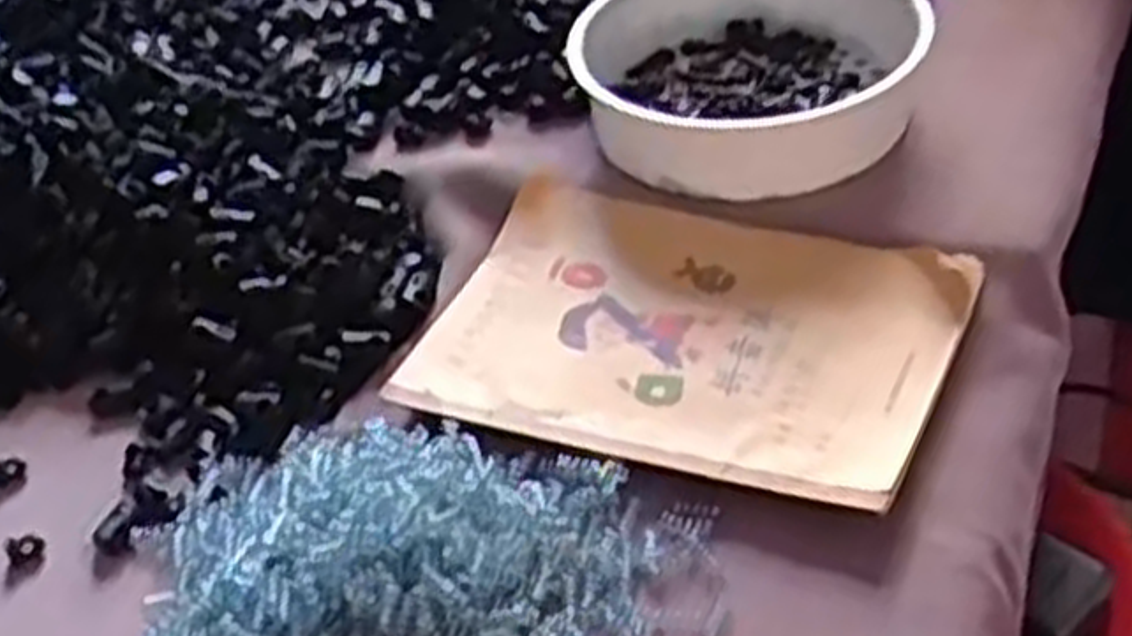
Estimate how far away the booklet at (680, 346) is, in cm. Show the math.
Edge pixels: (460, 289), (942, 388)
Real span ≈ 20.3 cm
Span in the image = √((942 − 460)² + (388 − 289)²) = 492 px
Focal length ≈ 1380 px
Depth = focal length × real span ÷ span in the image = 1380 × 20.3 ÷ 492 = 56.9 cm
